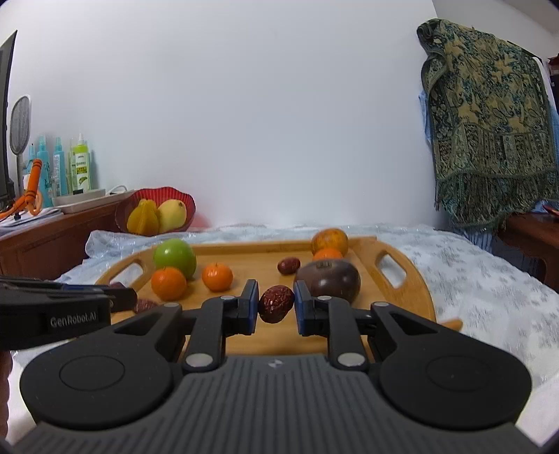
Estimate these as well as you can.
The z-distance from the camera to the surface at column 479, row 129 is 515 mm.
The tray at column 416, row 297 lies at a distance from the purple fruit at column 328, row 281 of about 87 mm.
As for the surface at column 231, row 79 and the purple fruit at column 328, row 281, the farther away is the surface at column 231, row 79.
The surface at column 269, row 430 lies at roughly 36 mm from the camera.
Relative to the camera, the tray at column 416, row 297 sits at a depth of 211 mm.
The distance between the camera and the surface at column 158, row 333 comes out to 66 mm.
The surface at column 340, row 145 and the surface at column 198, row 136 sit about 408 mm from each other.
The surface at column 198, row 136 lies at roughly 710 mm from the camera.
